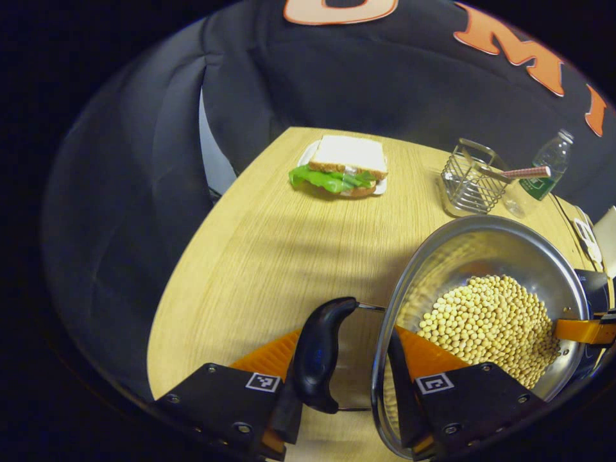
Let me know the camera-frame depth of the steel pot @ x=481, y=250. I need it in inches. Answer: Around 5.9 in.
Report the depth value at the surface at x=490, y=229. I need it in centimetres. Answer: Depth: 13.3 cm.
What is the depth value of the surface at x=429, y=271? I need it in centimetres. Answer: Approximately 14.9 cm.
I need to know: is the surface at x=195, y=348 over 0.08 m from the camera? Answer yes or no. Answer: yes
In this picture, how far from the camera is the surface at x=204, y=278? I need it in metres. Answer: About 0.217 m.
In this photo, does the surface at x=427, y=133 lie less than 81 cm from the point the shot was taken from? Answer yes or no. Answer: yes
